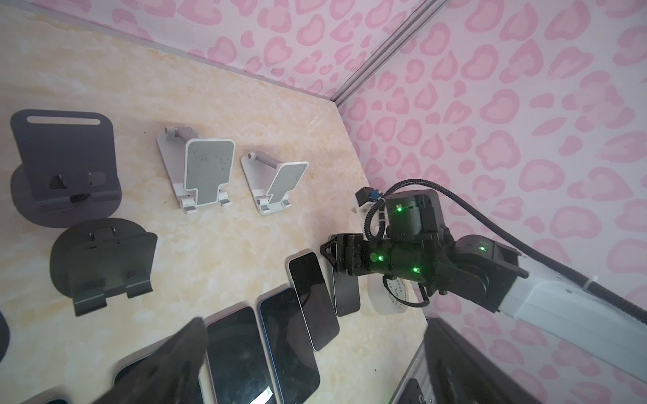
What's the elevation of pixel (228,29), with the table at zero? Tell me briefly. Its height is 2.2 inches.
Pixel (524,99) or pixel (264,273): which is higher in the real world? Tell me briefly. Pixel (524,99) is higher.
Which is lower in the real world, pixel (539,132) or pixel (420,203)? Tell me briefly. Pixel (420,203) is lower.
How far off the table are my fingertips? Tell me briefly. I'd estimate 10.1 inches.
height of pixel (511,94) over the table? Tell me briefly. It's 14.7 inches up.
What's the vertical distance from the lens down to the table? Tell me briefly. The camera is at 13.4 inches.
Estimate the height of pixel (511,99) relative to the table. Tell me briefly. It's 14.6 inches up.
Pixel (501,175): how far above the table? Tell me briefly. It's 11.5 inches up.
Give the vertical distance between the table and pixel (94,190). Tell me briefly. Its height is 1.9 inches.
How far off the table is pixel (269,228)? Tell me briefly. It's 0.0 inches up.
